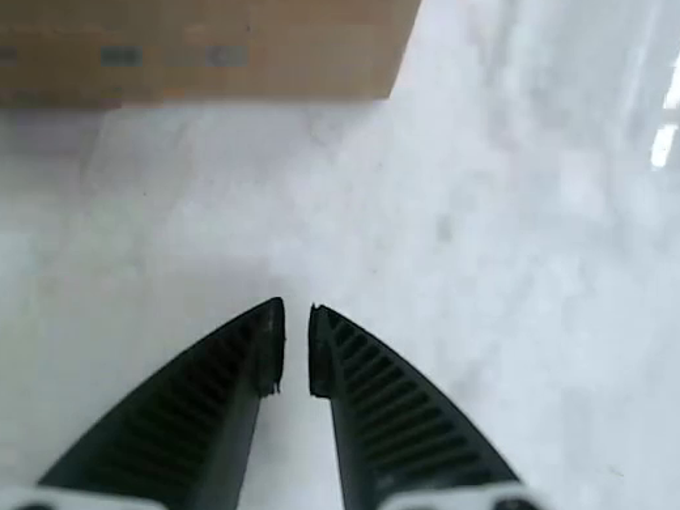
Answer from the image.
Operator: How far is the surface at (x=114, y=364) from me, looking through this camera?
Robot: Approx. 15.0 centimeters
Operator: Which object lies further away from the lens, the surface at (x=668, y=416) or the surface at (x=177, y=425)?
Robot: The surface at (x=668, y=416)
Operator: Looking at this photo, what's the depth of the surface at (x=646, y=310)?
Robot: Approx. 15.1 centimeters
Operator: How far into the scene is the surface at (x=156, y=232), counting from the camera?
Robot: Approx. 15.4 centimeters
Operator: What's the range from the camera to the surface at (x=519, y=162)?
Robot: Approx. 15.6 centimeters
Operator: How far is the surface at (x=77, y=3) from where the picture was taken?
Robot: Approx. 10.7 centimeters
